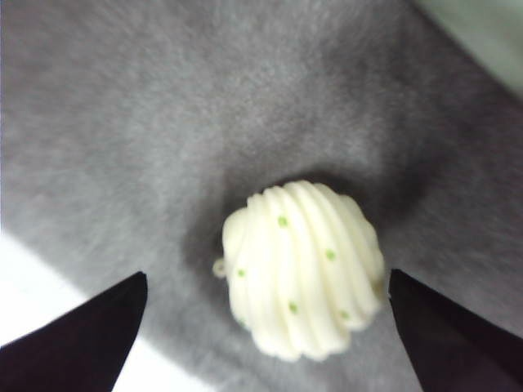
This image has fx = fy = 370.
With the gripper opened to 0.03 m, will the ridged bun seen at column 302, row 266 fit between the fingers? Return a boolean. false
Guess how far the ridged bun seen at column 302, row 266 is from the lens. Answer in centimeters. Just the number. 10.5
